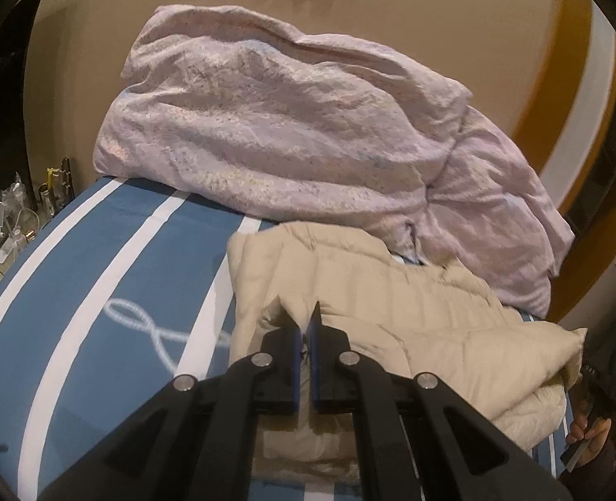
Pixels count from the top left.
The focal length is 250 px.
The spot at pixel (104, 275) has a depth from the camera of 220 mm.
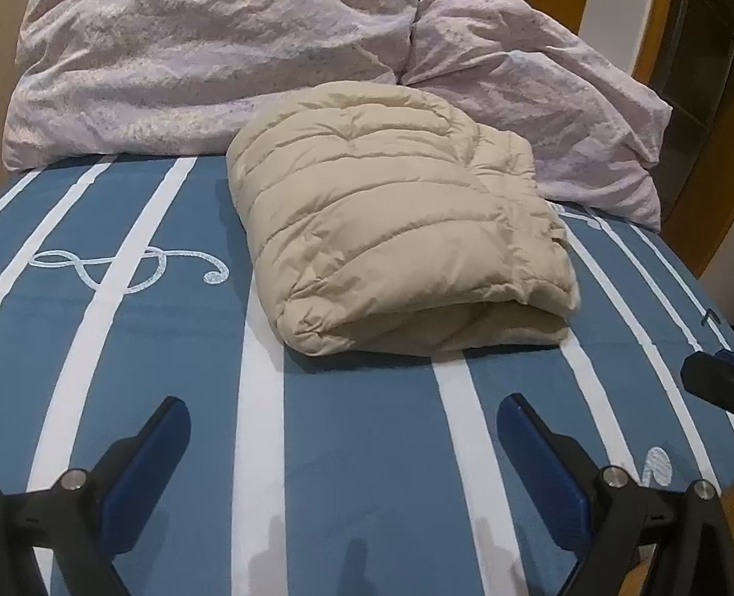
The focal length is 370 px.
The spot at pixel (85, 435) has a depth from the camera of 166 mm.
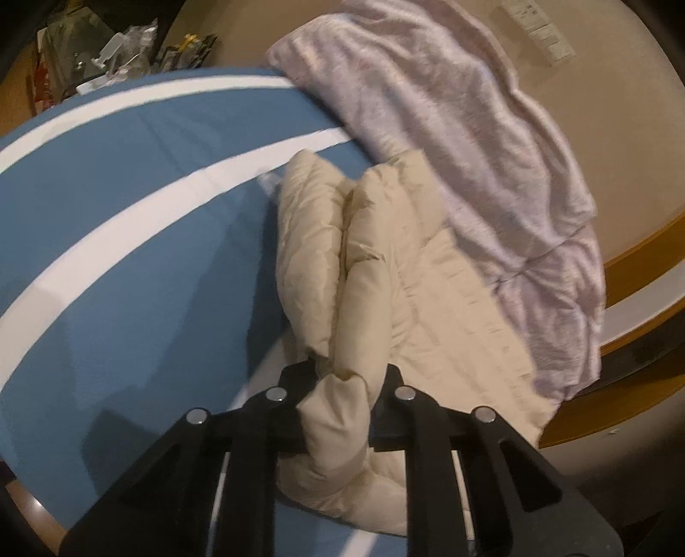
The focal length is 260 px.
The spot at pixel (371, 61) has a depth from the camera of 305 mm.
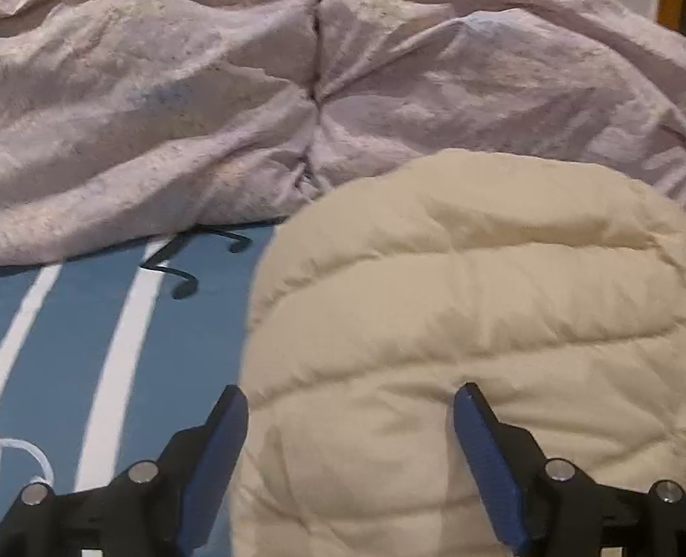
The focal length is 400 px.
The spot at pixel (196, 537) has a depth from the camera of 64 mm.
